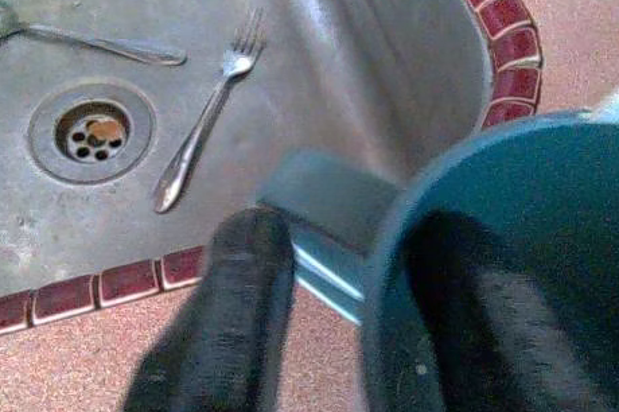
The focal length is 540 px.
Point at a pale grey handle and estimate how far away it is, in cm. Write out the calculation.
Location: (164, 55)
Opposite edges: (33, 33), (184, 59)
Span in pixels = sqrt((184 - 33)^2 + (59 - 33)^2) = 153 px
Physical span ≈ 11.3 cm
Distance from the camera = focal length * physical span / span in pixels = 540 * 11.3 / 153 = 39.9 cm
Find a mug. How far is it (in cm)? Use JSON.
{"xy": [615, 193], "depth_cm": 10.4}
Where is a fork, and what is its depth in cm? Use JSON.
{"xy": [238, 59], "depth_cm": 39.5}
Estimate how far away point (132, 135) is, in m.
0.373
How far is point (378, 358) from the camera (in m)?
0.069
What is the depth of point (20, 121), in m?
0.370
